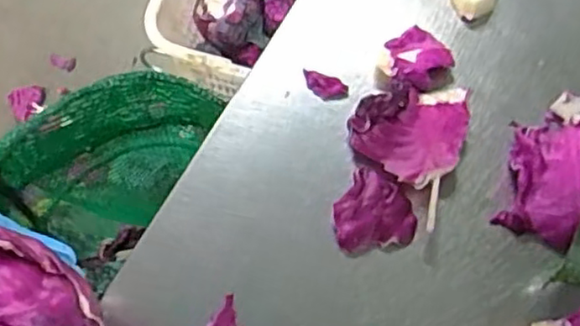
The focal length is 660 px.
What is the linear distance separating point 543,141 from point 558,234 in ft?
0.20

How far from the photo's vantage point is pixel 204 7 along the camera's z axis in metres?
1.21

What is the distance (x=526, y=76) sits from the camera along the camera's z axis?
46.0 cm

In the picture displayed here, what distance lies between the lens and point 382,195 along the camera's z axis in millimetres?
417

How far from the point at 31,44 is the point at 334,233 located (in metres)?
1.16

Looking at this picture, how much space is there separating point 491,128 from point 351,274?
138mm

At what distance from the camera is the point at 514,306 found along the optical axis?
1.327ft

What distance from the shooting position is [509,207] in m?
0.42

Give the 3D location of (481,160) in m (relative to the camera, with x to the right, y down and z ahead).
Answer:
(0.126, -0.002, 0.437)

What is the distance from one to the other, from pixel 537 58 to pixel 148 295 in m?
0.31

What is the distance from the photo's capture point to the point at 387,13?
47.5cm

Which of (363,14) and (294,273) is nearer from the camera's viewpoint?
(294,273)

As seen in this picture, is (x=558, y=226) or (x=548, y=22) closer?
(x=558, y=226)

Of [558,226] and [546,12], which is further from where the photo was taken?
[546,12]

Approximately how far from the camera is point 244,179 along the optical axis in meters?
0.43

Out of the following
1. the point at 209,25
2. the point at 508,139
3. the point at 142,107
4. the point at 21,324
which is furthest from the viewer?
the point at 209,25

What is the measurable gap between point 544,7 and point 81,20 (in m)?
1.14

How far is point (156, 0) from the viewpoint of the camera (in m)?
1.08

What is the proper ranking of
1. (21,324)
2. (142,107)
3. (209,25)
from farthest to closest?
(209,25) > (142,107) > (21,324)

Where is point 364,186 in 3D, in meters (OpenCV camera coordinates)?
(0.047, 0.015, 0.418)

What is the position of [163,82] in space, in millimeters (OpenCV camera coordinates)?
(-117, -74, 605)

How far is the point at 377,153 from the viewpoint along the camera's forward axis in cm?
42.8
